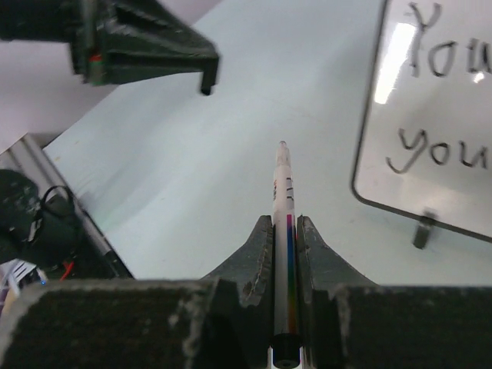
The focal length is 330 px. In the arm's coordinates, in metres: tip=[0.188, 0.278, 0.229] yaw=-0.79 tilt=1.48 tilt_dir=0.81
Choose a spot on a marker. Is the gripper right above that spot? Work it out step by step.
Marker: pixel (287, 342)
Spot straight below the gripper: (287, 223)
Offset right in the image: about 0.009 m
Offset up in the image: about -0.054 m
Image right, in the arm's axes = (cos(yaw), sin(yaw)) = (cos(-0.79), sin(-0.79)) = (0.704, -0.710)
Image up, in the arm's axes = (-sin(yaw), cos(yaw)) = (0.710, 0.704)
Move = offset right * image right + offset up * image up = 0.009 * (0.704, -0.710) + (-0.054) * (0.710, 0.704) = (-0.032, -0.044) m
Target = tip + move = (0.188, 0.278) + (-0.032, -0.044) = (0.156, 0.234) m
Length of the move = sqrt((-0.032)^2 + (-0.044)^2) = 0.054 m
Lined up (within 0.02 m)? 0.054 >= 0.02, so no
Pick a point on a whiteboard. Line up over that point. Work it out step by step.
Whiteboard: pixel (483, 151)
Spot straight below the gripper: (287, 223)
Offset right in the image: about 0.139 m
Offset up in the image: about 0.114 m
Image right, in the arm's axes = (cos(yaw), sin(yaw)) = (cos(-0.79), sin(-0.79)) = (0.704, -0.710)
Image up, in the arm's axes = (-sin(yaw), cos(yaw)) = (0.710, 0.704)
Move = offset right * image right + offset up * image up = 0.139 * (0.704, -0.710) + 0.114 * (0.710, 0.704) = (0.179, -0.018) m
Target = tip + move = (0.188, 0.278) + (0.179, -0.018) = (0.367, 0.260) m
Length of the move = sqrt(0.179^2 + (-0.018)^2) = 0.180 m
Lined up already (within 0.02 m)? 0.180 >= 0.02, so no
